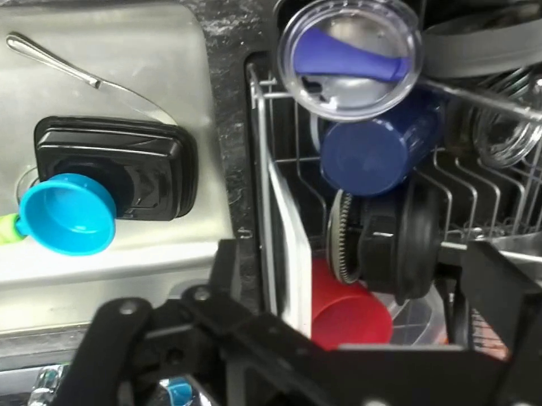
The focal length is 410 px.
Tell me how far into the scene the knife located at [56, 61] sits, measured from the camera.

About 52.6 cm from the camera.

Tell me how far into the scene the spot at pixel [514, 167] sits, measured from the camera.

About 42.9 cm from the camera.

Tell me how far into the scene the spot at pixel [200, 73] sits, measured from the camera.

About 55.0 cm from the camera.

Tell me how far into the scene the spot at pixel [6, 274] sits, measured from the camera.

About 66.3 cm from the camera.

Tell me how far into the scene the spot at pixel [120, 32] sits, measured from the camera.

About 52.0 cm from the camera.

